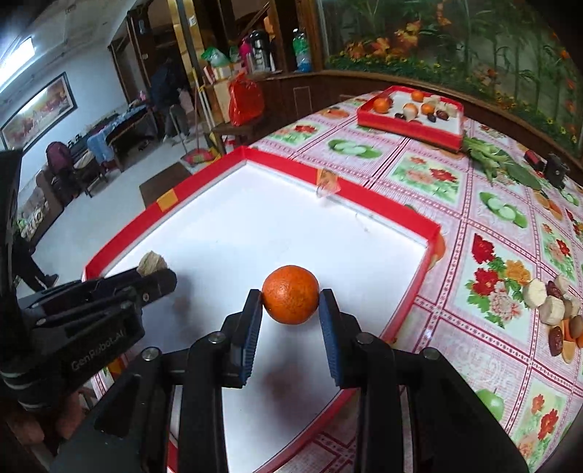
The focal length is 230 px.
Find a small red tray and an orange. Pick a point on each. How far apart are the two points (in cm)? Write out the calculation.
Small red tray: pixel (428, 132), depth ≈ 26.9 cm
Orange: pixel (290, 291), depth ≈ 10.9 cm
Gap across the image ≈ 28.9 cm
Depth gap = 26.9 − 10.9 = 16.0 cm
Distance = √(gap across the image² + depth gap²) = √(28.9² + 16.0²) = 33.0 cm
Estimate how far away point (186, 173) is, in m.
0.865
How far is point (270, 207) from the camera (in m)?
0.219
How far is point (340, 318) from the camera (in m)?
0.089
